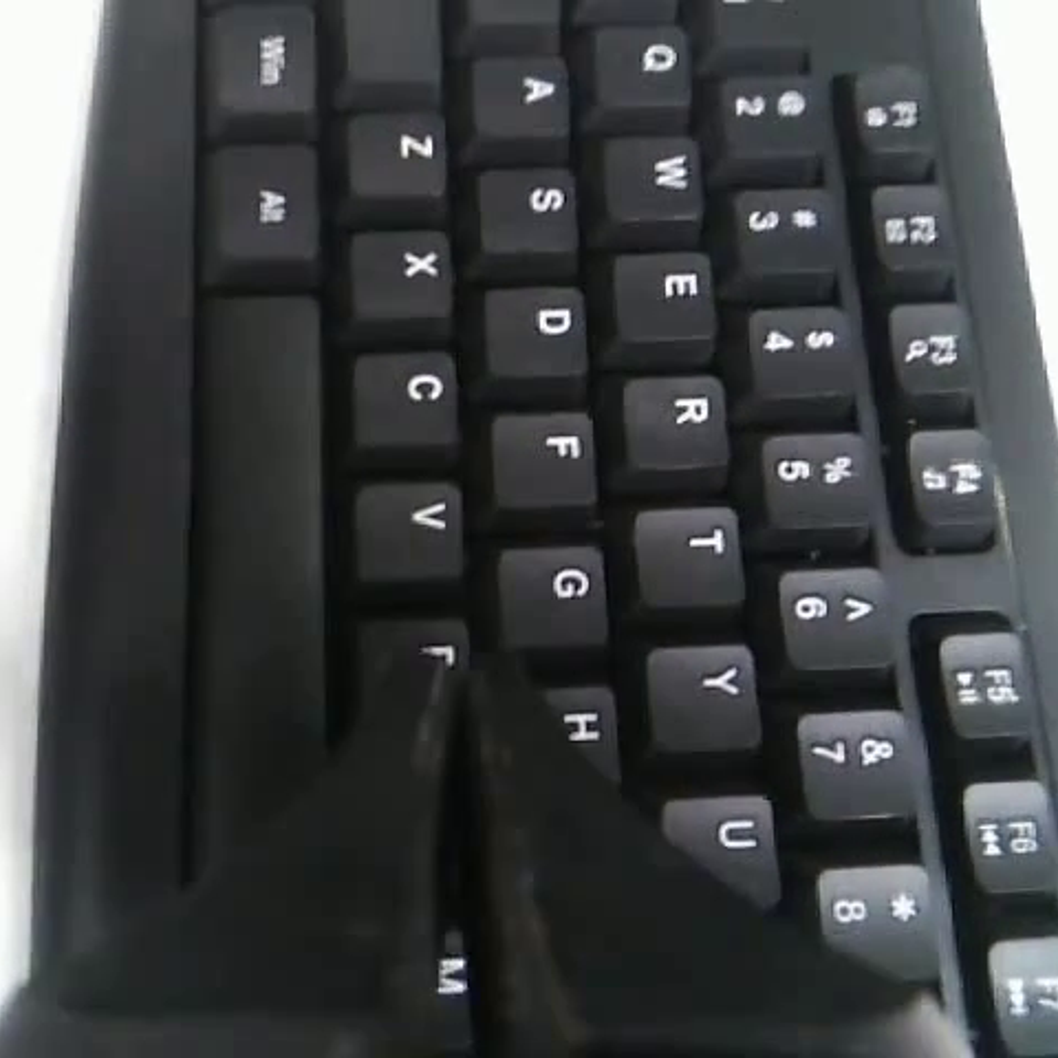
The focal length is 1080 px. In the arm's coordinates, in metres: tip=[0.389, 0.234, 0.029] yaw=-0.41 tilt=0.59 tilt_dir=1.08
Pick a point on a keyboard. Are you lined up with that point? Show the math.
Keyboard: at (574, 336)
Spot straight below the gripper: (443, 781)
Gap right in the picture ~ 0.019 m
Gap up in the picture ~ 0.063 m
Picture right, in the arm's axes = (cos(yaw), sin(yaw)) = (cos(-0.41), sin(-0.41)) = (0.917, -0.399)
Picture up, in the arm's axes = (-sin(yaw), cos(yaw)) = (0.399, 0.917)
Move = gap right * picture right + gap up * picture up = 0.019 * (0.917, -0.399) + 0.063 * (0.399, 0.917) = (0.043, 0.050) m
Target = tip + move = (0.389, 0.234) + (0.043, 0.050) = (0.432, 0.284) m
Distance to move = sqrt(0.043**2 + 0.050**2) = 0.066 m
Lined up (within 0.02 m)? 0.066 >= 0.02, so no
